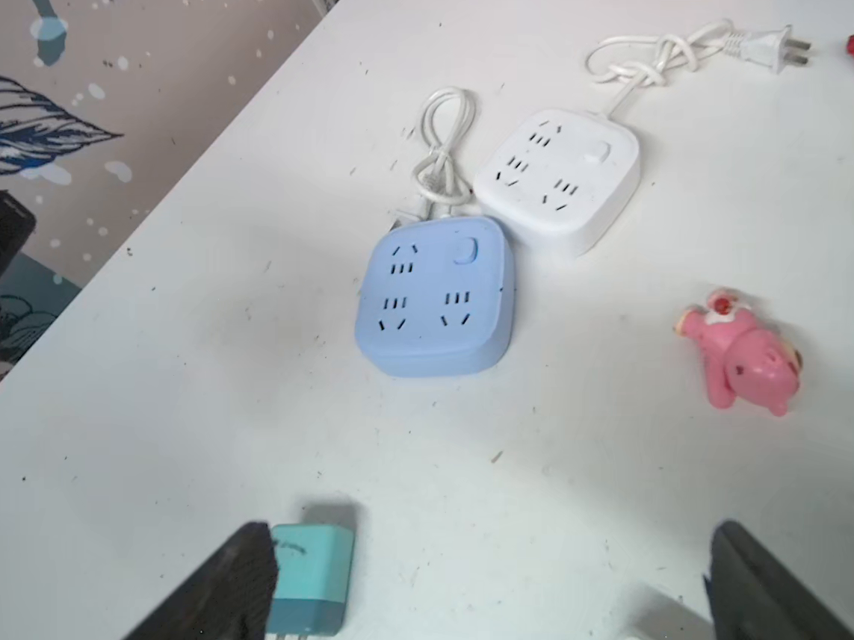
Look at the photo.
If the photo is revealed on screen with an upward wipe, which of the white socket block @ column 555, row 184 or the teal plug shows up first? The teal plug
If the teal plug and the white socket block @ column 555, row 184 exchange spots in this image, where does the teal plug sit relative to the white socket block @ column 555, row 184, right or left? Right
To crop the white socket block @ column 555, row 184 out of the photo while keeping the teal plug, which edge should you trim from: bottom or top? Top
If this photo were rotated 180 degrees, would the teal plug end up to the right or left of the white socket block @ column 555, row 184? Right
